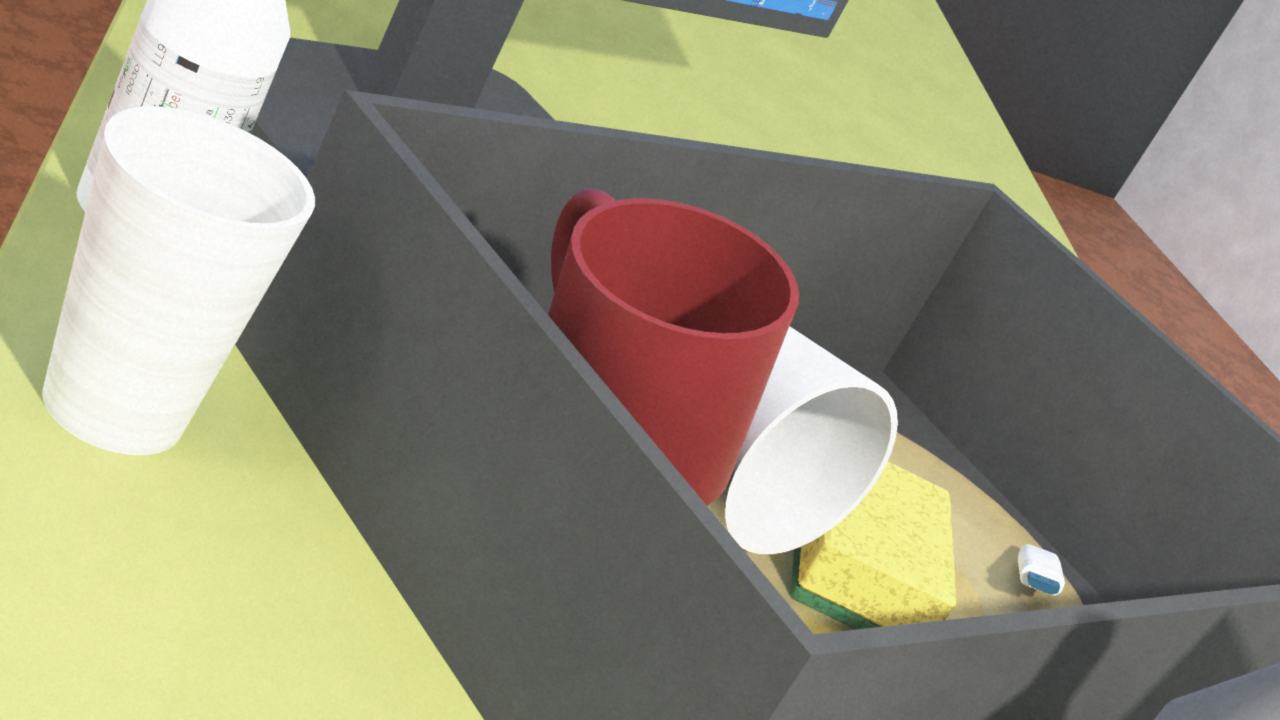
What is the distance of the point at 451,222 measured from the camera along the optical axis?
669mm

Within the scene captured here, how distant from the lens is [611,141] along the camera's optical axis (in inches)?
31.65

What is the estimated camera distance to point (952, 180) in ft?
3.164

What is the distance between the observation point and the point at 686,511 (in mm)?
580

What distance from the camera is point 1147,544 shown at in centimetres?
91.2

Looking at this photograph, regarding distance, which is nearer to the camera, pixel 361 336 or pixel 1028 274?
pixel 361 336

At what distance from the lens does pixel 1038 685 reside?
646mm

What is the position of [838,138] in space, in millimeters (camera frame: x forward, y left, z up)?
(1338, -138, 154)

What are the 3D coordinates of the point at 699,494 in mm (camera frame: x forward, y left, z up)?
(680, -21, -47)

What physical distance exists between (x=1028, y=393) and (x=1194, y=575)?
12.6 centimetres

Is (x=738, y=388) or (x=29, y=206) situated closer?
(x=738, y=388)

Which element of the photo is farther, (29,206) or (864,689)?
(29,206)

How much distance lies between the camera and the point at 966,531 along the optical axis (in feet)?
2.946

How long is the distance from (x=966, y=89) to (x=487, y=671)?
105.7 cm

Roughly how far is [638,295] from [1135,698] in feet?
0.768

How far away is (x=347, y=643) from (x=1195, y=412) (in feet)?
1.439

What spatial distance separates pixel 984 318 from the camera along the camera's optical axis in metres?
0.984
